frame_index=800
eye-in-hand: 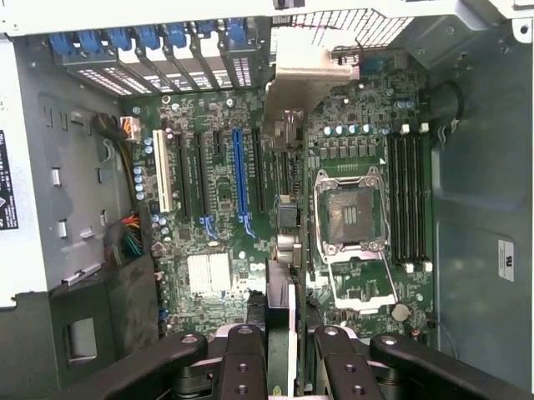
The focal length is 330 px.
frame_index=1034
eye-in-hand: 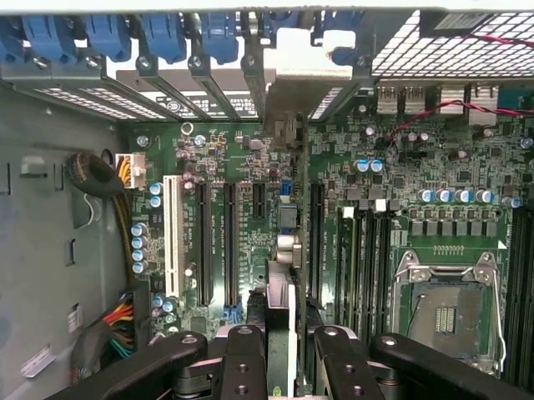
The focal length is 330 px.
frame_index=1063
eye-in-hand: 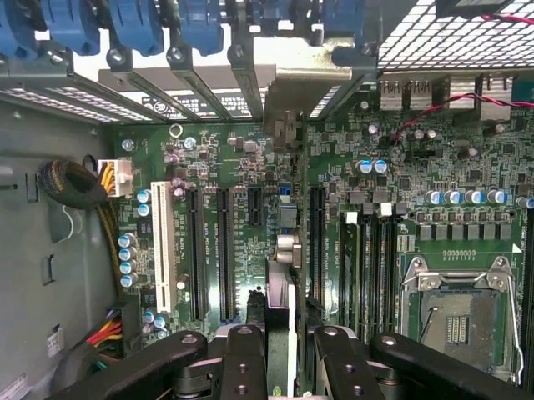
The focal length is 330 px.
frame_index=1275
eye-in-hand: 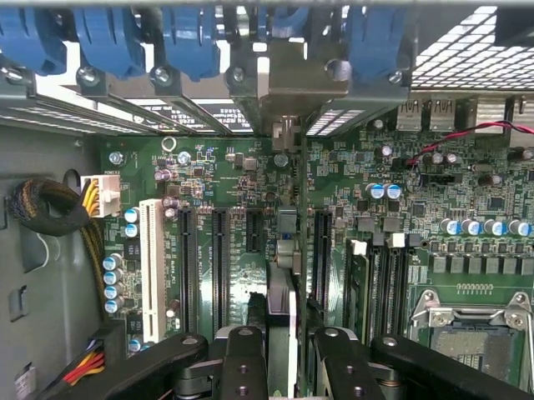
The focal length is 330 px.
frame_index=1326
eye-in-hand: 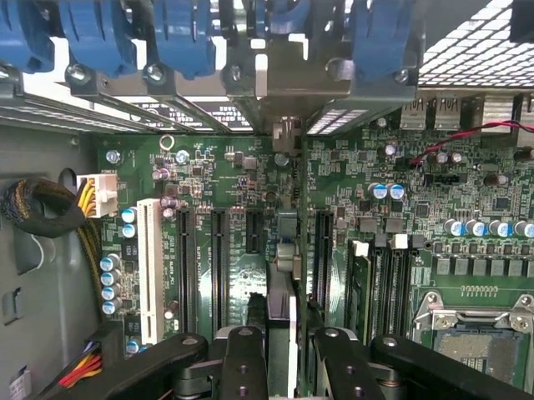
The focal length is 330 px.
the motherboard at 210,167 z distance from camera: 19.5 centimeters
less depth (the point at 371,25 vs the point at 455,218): The point at 371,25
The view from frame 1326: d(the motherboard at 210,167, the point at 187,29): 12.9 centimeters
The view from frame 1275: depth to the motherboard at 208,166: 19.9 centimeters
